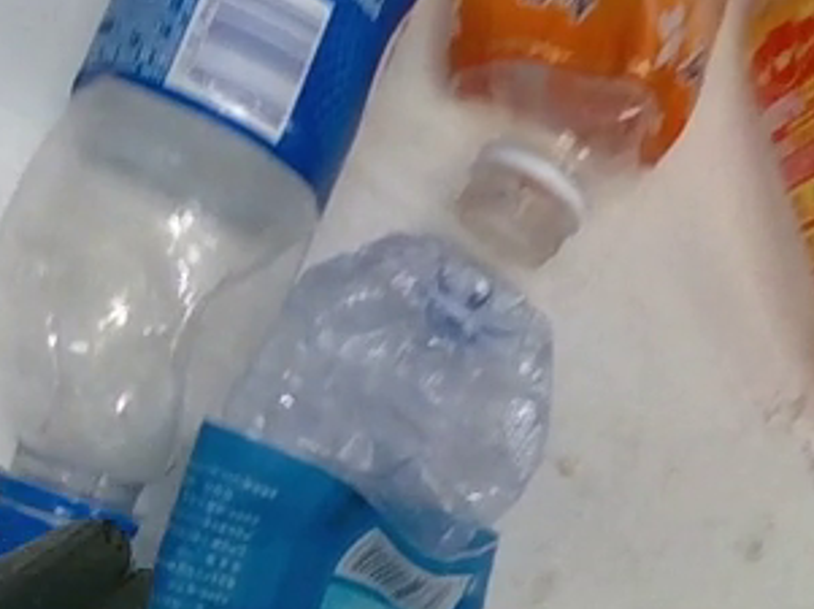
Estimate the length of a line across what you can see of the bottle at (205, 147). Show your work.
Real size: about 5.4 cm
Endpoints: (77, 87), (322, 202)
Size in pixels = sqrt((322 - 77)^2 + (202 - 87)^2) = 271 px
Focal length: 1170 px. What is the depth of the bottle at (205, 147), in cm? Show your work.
Depth = focal length * real size / size in pixels = 1170 * 5.4 / 271 = 23.3 cm
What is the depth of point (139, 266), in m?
0.241
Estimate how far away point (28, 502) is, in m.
0.227
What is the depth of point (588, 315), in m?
0.321
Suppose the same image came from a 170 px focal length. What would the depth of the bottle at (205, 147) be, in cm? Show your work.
Depth = focal length * real size / size in pixels = 170 * 5.4 / 271 = 3.4 cm
